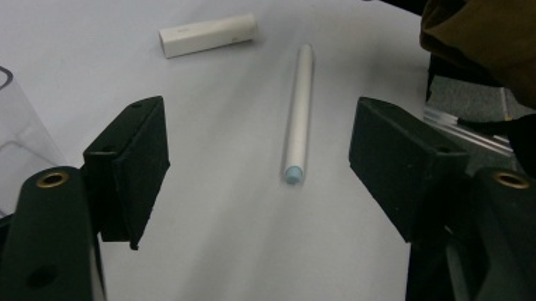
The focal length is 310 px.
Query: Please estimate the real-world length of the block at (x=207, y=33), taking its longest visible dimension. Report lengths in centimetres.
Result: about 9.0 centimetres
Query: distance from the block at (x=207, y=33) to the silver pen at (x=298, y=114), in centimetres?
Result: about 11.0 centimetres
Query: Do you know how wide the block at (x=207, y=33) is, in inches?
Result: about 0.9 inches
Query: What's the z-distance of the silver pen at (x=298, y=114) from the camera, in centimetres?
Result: about 23.9 centimetres
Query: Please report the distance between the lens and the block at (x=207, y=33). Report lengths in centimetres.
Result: about 27.1 centimetres
